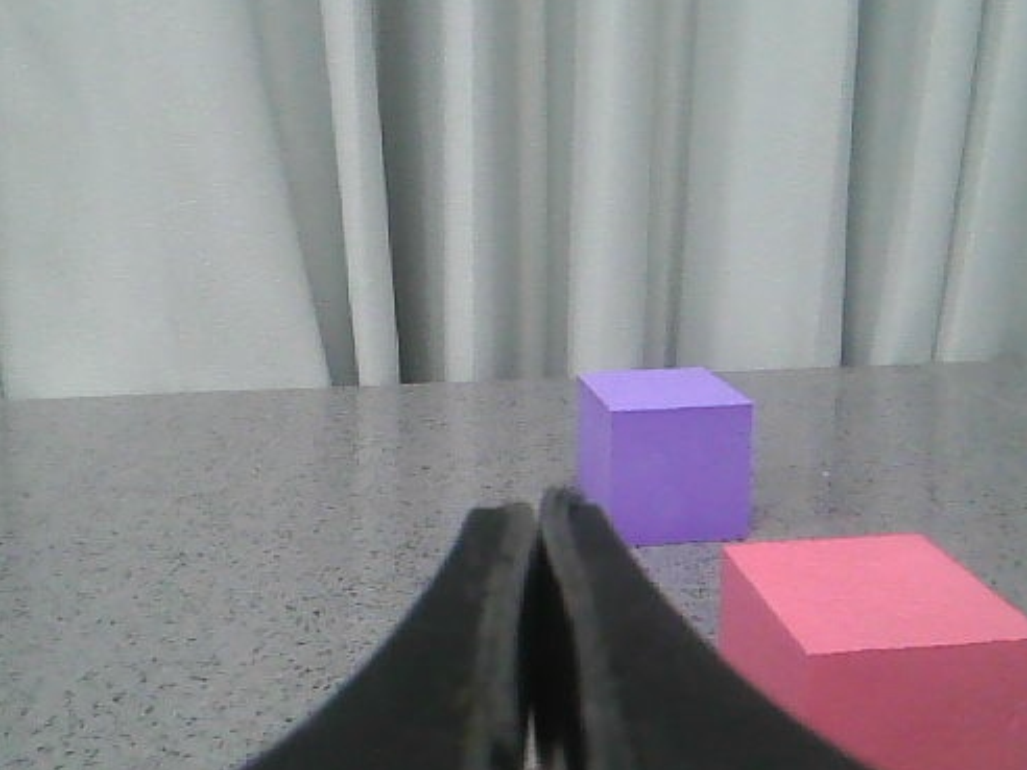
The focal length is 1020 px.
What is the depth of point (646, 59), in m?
0.66
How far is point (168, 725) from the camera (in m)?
0.31
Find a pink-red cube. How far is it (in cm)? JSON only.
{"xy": [871, 637], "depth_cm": 24.0}
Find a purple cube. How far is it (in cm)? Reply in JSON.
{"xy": [666, 432], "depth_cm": 41.6}
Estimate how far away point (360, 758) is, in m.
0.07
